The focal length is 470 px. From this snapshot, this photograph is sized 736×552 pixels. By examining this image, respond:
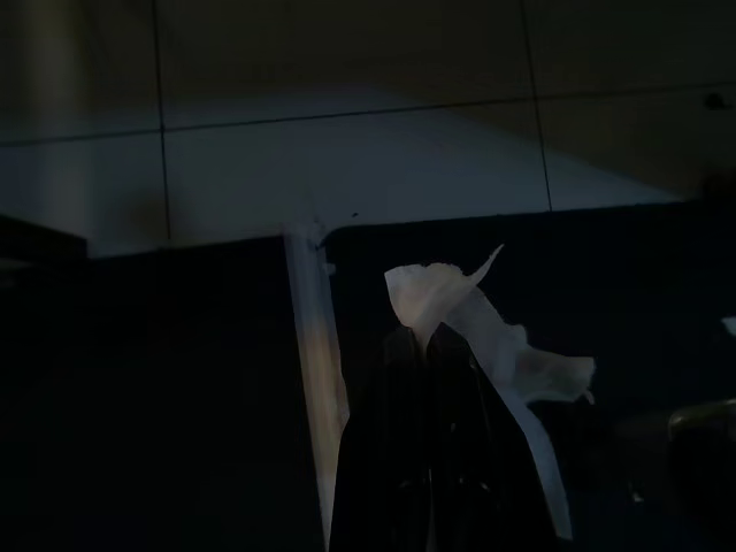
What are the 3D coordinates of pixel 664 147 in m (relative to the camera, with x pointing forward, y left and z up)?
(0.788, -0.496, 0.217)

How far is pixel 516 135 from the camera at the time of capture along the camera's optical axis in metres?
0.771

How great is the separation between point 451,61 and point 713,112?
0.462 metres

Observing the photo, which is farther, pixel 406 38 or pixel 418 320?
pixel 406 38

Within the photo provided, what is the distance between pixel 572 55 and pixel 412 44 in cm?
27.3

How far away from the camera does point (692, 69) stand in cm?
79.8

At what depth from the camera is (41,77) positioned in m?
0.753

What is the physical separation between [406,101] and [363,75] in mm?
84

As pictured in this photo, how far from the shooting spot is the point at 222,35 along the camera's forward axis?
759 millimetres

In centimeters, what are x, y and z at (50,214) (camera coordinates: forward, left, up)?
(71.4, 50.1, 9.4)

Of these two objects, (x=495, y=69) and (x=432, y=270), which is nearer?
(x=432, y=270)

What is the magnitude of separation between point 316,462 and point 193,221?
0.406m

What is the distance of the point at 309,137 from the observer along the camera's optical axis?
2.447 feet

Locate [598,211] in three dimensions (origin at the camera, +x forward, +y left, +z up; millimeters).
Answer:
(764, -371, 106)

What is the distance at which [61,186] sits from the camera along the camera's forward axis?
2.380 feet

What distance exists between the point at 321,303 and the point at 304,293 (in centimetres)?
2.9

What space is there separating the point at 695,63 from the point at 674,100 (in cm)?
7.5

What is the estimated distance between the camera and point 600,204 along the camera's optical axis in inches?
30.17

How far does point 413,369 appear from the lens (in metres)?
0.086

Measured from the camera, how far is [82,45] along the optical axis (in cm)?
75.3
